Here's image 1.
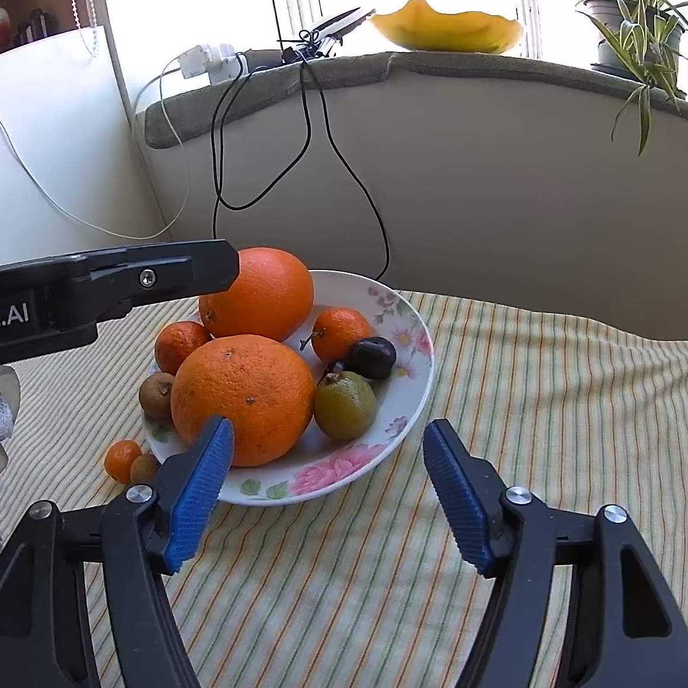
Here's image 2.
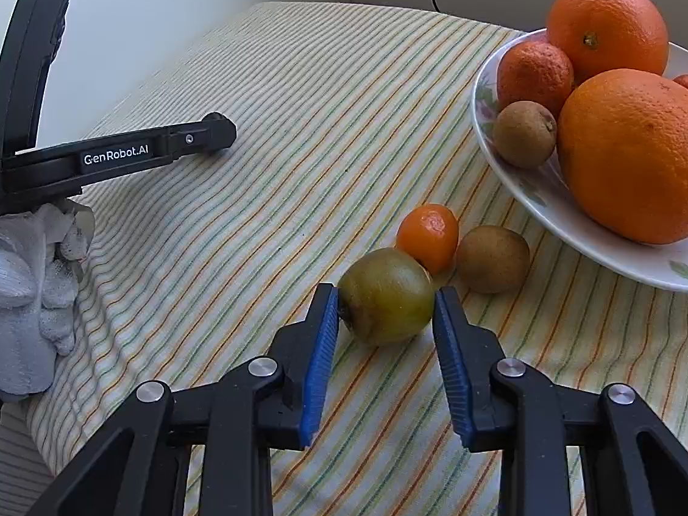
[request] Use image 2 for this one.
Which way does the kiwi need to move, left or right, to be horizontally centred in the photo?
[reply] left
